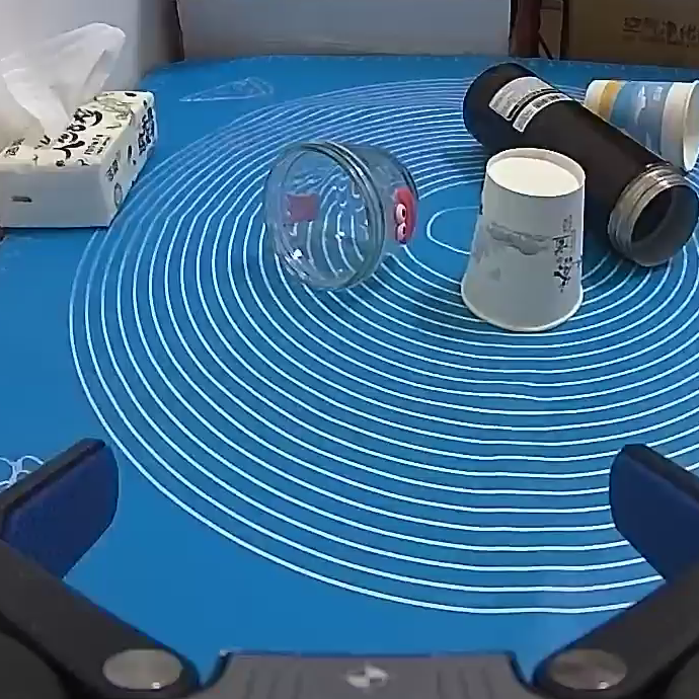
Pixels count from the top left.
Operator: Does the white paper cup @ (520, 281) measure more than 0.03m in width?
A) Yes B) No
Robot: A)
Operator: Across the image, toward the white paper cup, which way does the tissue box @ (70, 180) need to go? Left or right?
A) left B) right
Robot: B)
